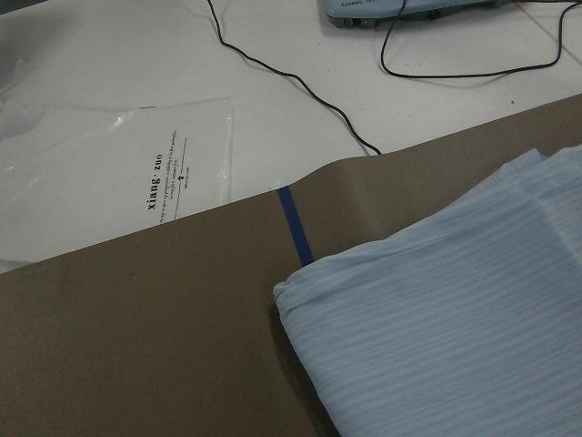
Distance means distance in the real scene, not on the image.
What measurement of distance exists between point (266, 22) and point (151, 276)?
1.643ft

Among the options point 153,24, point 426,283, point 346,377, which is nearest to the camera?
point 346,377

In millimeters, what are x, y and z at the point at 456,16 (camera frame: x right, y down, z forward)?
(240, -296, 612)

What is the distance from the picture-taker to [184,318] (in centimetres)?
30.8

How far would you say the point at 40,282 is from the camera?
343mm

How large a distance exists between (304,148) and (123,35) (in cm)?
42.0

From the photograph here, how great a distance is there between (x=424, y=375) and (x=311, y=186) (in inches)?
6.58

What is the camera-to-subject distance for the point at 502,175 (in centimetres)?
31.3

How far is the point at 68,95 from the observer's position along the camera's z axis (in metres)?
0.64

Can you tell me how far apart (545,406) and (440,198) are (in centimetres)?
15.7

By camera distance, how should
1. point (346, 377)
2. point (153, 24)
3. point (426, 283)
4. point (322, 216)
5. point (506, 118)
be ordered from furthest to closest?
point (153, 24) → point (506, 118) → point (322, 216) → point (426, 283) → point (346, 377)

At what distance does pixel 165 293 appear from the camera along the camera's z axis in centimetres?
32.1

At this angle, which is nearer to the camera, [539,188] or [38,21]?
[539,188]

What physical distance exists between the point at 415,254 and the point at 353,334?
71 mm

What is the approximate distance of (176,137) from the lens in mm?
553

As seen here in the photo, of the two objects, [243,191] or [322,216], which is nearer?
[322,216]

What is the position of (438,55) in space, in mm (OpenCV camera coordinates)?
(200, -224, 574)

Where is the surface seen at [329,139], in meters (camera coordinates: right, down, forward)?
(0.047, -0.100, 0.520)

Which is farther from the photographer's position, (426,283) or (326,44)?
(326,44)

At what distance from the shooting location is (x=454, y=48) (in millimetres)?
577

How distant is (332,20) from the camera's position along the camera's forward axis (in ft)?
2.10

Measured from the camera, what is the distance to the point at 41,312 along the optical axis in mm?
328

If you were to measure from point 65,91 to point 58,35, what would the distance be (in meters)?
0.17
